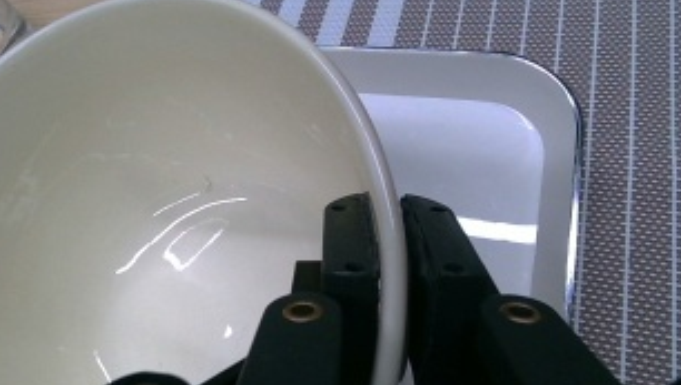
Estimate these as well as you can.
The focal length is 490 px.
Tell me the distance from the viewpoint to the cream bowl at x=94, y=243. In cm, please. Maybe 17.9 centimetres.
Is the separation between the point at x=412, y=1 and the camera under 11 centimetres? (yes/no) No
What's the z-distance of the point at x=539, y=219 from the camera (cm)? Approximately 15.6 centimetres.
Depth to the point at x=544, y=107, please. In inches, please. I'd say 6.4 inches.
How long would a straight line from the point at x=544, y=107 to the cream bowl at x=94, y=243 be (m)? Approximately 0.167 metres.
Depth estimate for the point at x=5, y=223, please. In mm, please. It's about 166 millimetres away.
